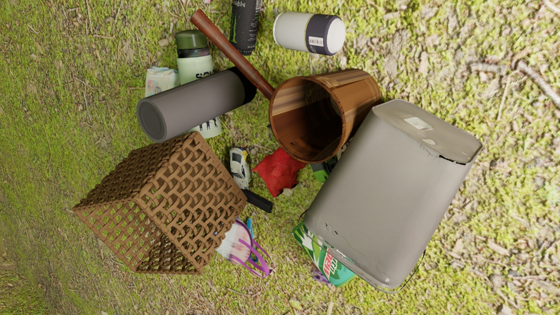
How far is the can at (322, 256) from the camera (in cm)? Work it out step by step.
Endpoints: (293, 228), (347, 283)
Actual span ≈ 15.6 cm
Apparent span = √((347 − 293)² + (283 − 228)²) = 77 px
Focal length ≈ 400 px
Depth = focal length × actual span / apparent span = 400 × 15.6 / 77 = 81.0 cm
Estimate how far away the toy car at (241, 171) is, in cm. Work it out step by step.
Endpoints: (239, 147), (241, 189)
Actual span ≈ 9.8 cm
Apparent span = √((241 − 239)² + (189 − 147)²) = 42 px
Depth = focal length × actual span / apparent span = 400 × 9.8 / 42 = 93.3 cm
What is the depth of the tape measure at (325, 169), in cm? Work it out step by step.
Endpoints: (311, 169), (337, 160)
Actual span ≈ 5.3 cm
Apparent span = √((337 − 311)² + (169 − 160)²) = 28 px
Depth = focal length × actual span / apparent span = 400 × 5.3 / 28 = 75.7 cm
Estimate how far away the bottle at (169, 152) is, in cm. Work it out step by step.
Endpoints: (189, 132), (156, 172)
Actual span ≈ 13.6 cm
Apparent span = √((189 − 156)² + (172 − 132)²) = 52 px
Depth = focal length × actual span / apparent span = 400 × 13.6 / 52 = 104.6 cm
